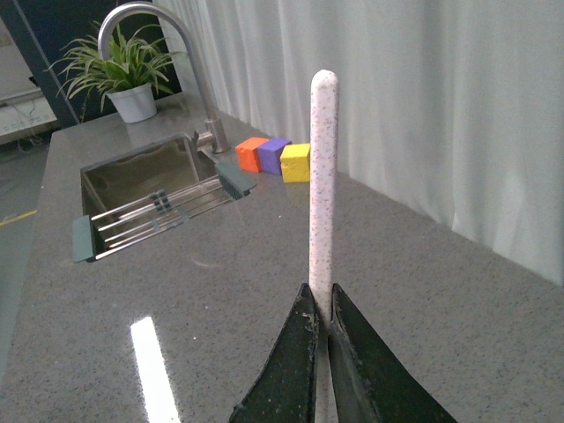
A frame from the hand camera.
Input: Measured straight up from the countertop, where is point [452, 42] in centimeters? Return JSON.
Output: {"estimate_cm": 26.9}
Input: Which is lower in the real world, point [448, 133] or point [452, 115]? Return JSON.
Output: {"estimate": "point [448, 133]"}
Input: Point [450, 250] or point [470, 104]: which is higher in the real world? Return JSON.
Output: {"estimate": "point [470, 104]"}
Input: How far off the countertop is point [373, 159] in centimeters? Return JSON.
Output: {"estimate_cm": 6.4}
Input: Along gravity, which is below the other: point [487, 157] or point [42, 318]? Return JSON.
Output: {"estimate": "point [42, 318]"}
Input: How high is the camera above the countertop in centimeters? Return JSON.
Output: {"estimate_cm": 36.1}
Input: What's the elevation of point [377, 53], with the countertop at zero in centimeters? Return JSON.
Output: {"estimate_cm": 25.0}
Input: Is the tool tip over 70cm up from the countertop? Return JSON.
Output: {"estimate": false}
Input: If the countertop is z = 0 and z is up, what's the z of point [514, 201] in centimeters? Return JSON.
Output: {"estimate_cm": 8.0}
